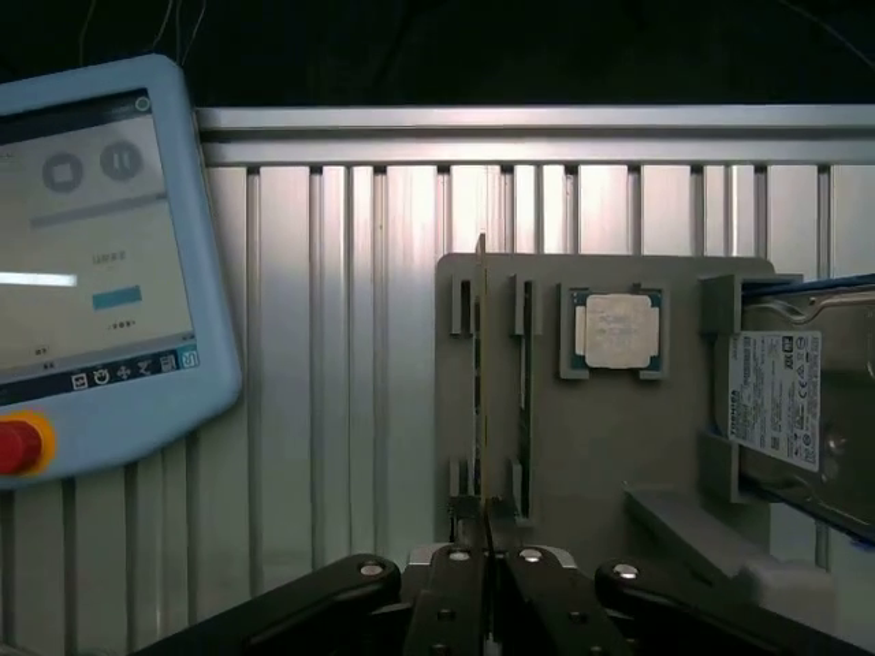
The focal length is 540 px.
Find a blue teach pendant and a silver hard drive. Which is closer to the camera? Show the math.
Blue teach pendant: at (97, 274), depth ≈ 30.5 cm
Silver hard drive: at (793, 409), depth ≈ 24.6 cm
Comparison: 24.6 < 30.5
Closer to the camera: silver hard drive
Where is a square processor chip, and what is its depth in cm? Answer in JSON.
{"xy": [618, 331], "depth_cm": 31.2}
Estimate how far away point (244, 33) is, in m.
1.157
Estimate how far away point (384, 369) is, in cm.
33.7
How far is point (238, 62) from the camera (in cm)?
115.5
